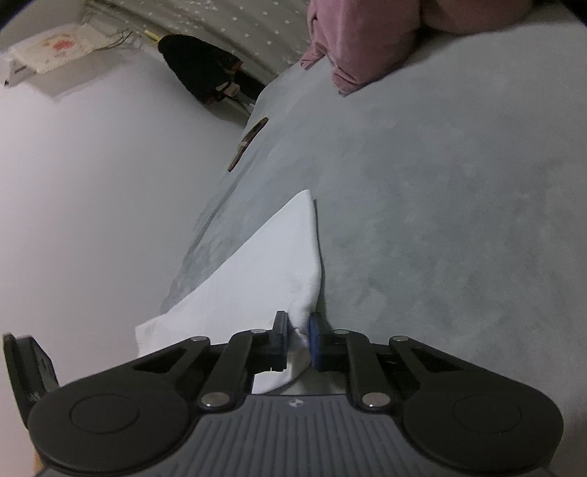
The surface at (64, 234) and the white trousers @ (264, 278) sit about 1.210 metres from each other.
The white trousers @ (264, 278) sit 0.225 metres from the camera.
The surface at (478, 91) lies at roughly 0.143 metres from the camera.
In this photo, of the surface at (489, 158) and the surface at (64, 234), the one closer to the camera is the surface at (489, 158).
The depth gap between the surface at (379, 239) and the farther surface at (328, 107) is 0.215 metres.
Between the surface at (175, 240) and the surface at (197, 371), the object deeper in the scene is the surface at (175, 240).
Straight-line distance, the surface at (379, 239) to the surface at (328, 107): 0.303 metres.
